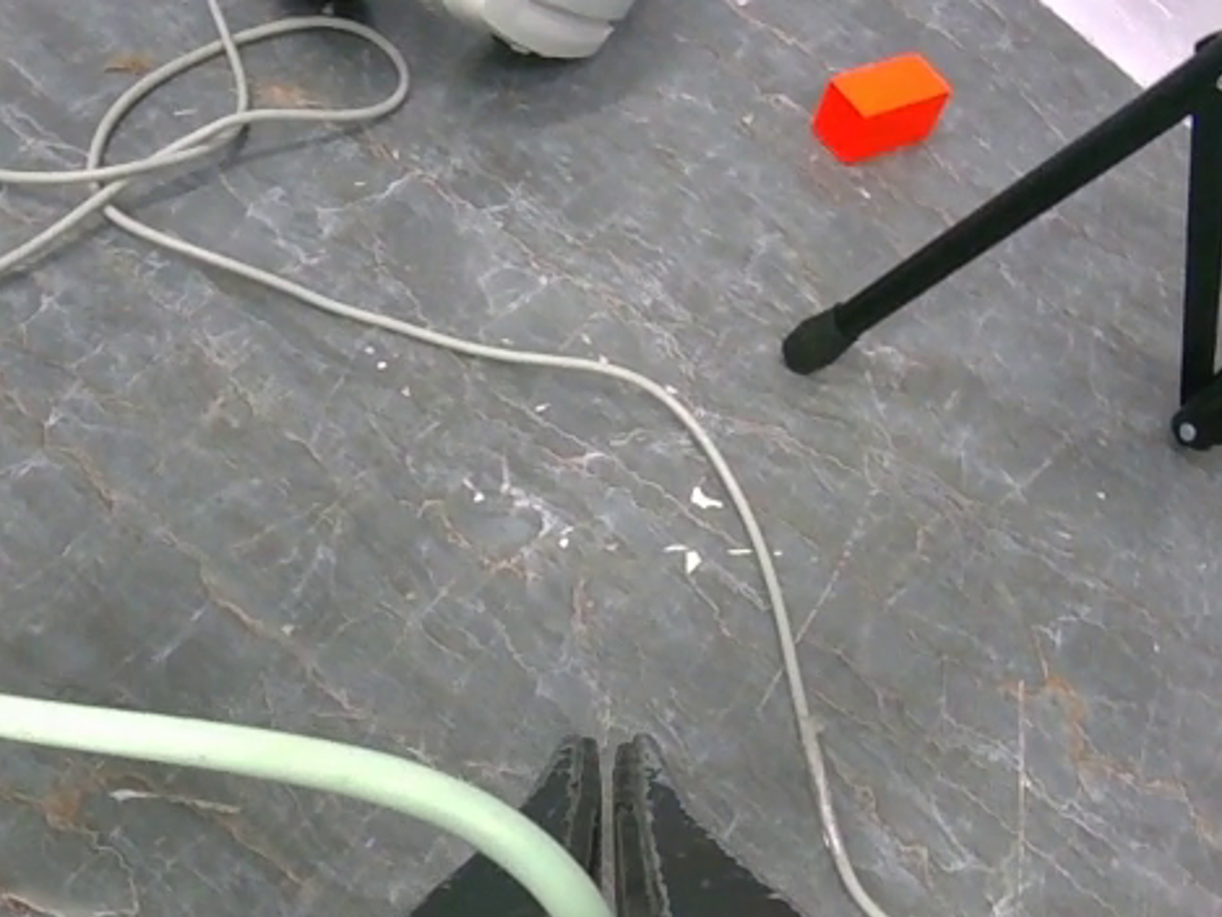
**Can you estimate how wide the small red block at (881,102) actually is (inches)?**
About 1.4 inches

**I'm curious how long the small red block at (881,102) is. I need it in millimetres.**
About 59 millimetres

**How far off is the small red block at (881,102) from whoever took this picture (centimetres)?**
About 46.0 centimetres

